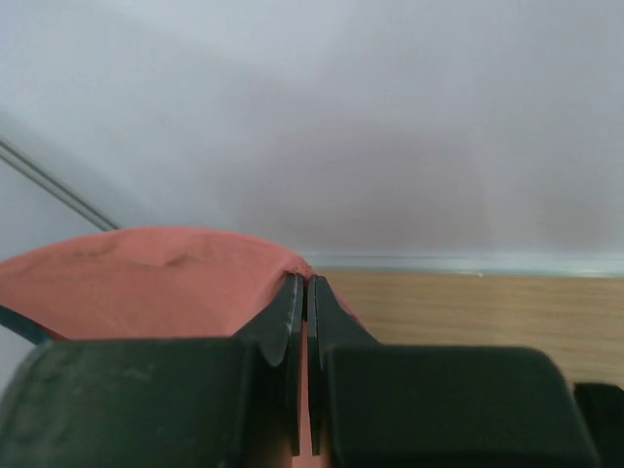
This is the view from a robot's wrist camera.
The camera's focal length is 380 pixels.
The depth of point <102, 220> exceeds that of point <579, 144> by 0.479 m.
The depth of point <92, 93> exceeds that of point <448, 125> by 0.102 m.
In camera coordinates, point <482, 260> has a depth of 0.658 m.
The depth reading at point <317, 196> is 0.633 m.
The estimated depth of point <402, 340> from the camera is 0.638 m.
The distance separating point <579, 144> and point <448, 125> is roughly 0.146 m.
